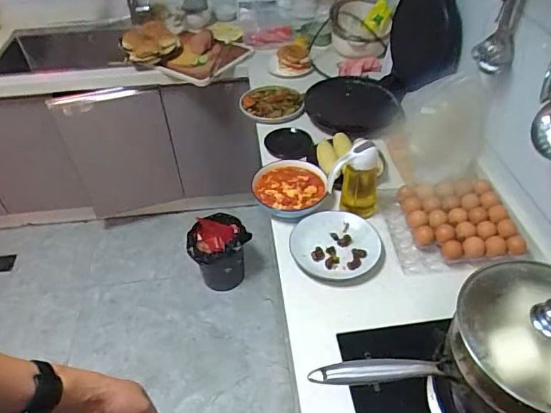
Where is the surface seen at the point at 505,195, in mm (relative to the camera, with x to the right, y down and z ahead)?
(577, -28, 1136)

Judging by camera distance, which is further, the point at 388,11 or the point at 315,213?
the point at 388,11

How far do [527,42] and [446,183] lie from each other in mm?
365

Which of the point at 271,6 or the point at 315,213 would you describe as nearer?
the point at 315,213

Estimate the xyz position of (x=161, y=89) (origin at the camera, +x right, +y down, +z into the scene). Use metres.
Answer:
(-0.499, -0.513, 1.981)

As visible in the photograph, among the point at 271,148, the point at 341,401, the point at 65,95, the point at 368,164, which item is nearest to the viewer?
the point at 341,401

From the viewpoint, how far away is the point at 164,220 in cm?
258.6

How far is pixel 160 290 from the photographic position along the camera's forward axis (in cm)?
217.5

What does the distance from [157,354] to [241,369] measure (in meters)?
0.38

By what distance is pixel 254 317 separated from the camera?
2.00 metres

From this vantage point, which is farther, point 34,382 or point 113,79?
point 113,79

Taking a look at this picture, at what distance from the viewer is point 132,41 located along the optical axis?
185.2 cm

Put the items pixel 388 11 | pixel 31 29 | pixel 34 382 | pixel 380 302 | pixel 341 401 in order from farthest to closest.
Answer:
pixel 31 29 > pixel 388 11 > pixel 380 302 > pixel 341 401 > pixel 34 382

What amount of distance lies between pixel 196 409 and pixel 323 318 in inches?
40.37

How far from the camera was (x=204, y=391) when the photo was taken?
1785mm

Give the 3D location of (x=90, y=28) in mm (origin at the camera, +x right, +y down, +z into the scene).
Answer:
(-919, -889, 2254)

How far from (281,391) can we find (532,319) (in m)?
1.33

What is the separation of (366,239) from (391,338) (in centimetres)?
26.6

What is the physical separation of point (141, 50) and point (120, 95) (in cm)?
26.5

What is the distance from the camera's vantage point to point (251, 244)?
7.869 ft

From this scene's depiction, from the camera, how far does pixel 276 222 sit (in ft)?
3.83

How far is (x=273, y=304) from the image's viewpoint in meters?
2.05

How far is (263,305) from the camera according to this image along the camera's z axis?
204.3cm
